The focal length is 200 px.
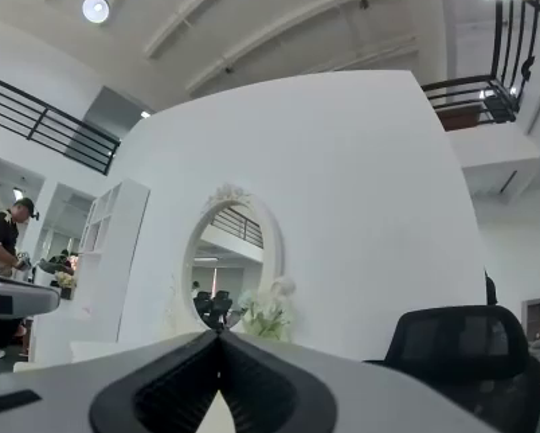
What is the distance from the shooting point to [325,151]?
834 mm

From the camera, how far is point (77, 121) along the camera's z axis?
250.9 centimetres

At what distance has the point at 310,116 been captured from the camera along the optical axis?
3.089ft

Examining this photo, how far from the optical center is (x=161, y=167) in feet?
5.290

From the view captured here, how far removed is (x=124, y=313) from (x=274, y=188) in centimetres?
136.8

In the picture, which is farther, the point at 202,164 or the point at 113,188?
the point at 113,188

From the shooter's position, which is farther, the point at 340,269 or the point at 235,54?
the point at 235,54

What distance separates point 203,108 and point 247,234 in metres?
1.355

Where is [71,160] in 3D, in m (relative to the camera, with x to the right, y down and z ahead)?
(-3.273, -1.052, 2.344)

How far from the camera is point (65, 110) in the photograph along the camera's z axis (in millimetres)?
2377

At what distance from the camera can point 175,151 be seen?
156.9cm

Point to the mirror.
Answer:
(230, 264)

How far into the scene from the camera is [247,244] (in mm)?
857

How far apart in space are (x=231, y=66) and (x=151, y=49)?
202.6 cm

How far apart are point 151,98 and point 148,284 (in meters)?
5.016

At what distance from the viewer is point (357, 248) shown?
2.114 ft

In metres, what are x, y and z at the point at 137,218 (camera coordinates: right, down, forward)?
(-1.072, 0.003, 1.415)

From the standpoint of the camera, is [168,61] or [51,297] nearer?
[51,297]
